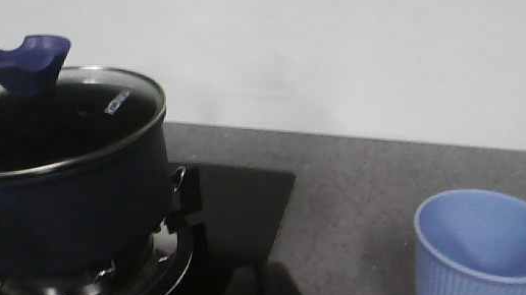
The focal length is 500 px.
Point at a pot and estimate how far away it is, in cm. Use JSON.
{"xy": [52, 180], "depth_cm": 29.2}
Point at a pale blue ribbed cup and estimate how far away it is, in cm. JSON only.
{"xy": [492, 253], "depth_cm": 32.9}
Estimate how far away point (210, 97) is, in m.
0.62
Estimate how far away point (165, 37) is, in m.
0.59
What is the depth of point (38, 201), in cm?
29.7
